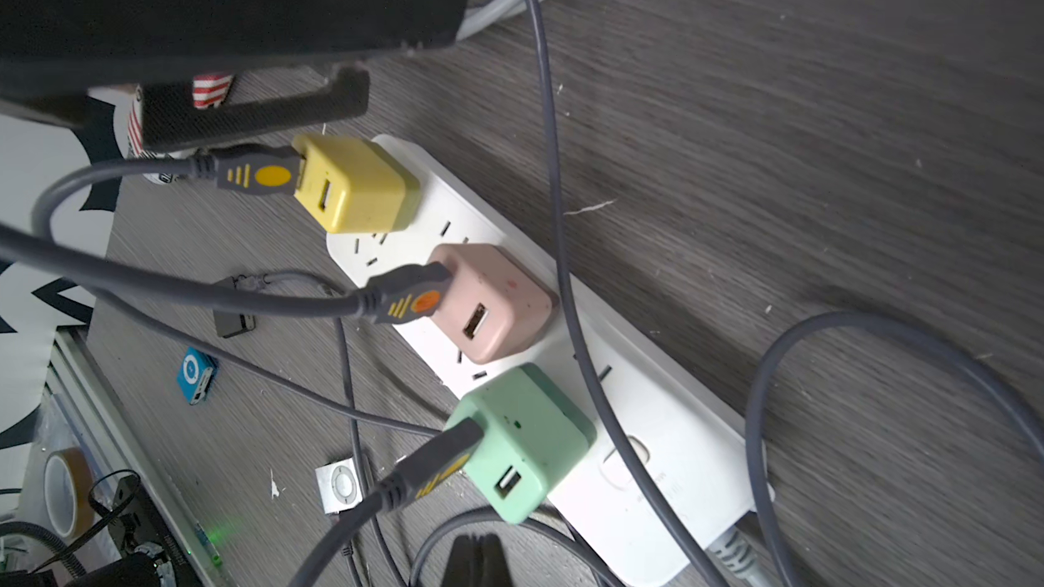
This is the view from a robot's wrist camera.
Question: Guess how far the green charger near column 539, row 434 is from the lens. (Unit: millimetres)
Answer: Seen from the camera, the green charger near column 539, row 434 lies at a depth of 140 mm.

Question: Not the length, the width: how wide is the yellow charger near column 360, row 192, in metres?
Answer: The span of the yellow charger near column 360, row 192 from edge to edge is 0.051 m.

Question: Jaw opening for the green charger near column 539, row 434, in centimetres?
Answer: To fit around the green charger near column 539, row 434, the fingers should spread 4.6 cm.

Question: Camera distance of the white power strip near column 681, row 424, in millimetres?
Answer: The depth of the white power strip near column 681, row 424 is 154 mm.

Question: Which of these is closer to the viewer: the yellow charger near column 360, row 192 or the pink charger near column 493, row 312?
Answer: When the yellow charger near column 360, row 192 and the pink charger near column 493, row 312 are compared by distance to the camera, the closer is the pink charger.

